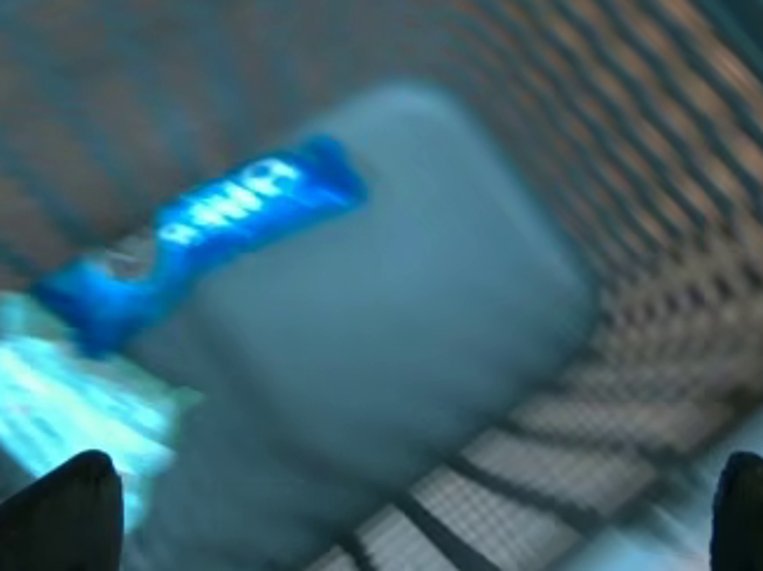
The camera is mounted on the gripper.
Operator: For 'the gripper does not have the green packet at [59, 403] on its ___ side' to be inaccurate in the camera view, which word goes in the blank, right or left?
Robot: left
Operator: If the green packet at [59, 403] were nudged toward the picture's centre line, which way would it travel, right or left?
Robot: right
